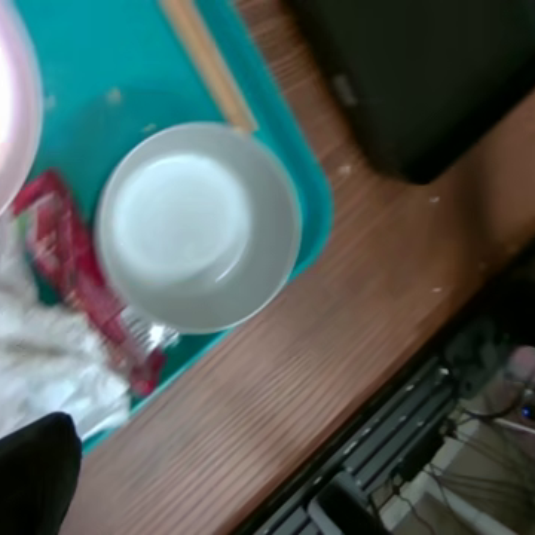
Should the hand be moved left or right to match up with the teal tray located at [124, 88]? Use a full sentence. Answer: The teal tray lies to the gripper's left.
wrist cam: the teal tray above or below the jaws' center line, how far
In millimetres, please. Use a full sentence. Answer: The TCP, moving up or down in the tool frame to center on the teal tray, needs to go 43 millimeters up.
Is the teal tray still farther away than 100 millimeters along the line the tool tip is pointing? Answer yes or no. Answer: Yes.
